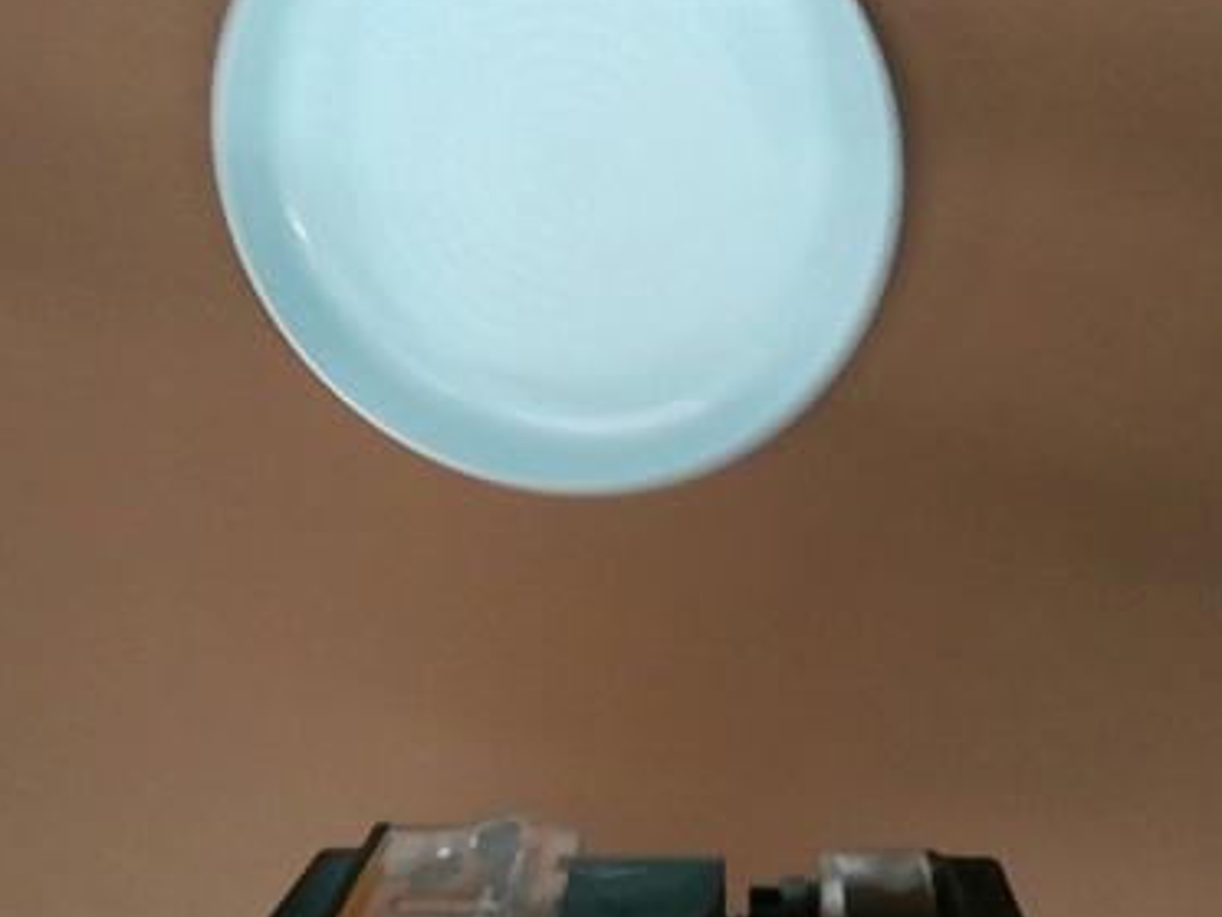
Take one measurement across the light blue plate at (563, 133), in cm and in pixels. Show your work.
Real size ≈ 18.6 cm
Edges: (215, 147), (898, 147)
Size in pixels = 898 - 215 = 683 px
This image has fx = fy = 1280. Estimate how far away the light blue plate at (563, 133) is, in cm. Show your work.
Depth = focal length · real size / size in pixels = 1280 · 18.6 / 683 = 34.9 cm
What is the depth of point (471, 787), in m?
0.46
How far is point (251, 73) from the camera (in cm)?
34.2
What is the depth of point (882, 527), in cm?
40.3
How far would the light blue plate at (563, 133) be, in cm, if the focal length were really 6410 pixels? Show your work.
Depth = focal length · real size / size in pixels = 6410 · 18.6 / 683 = 174.6 cm
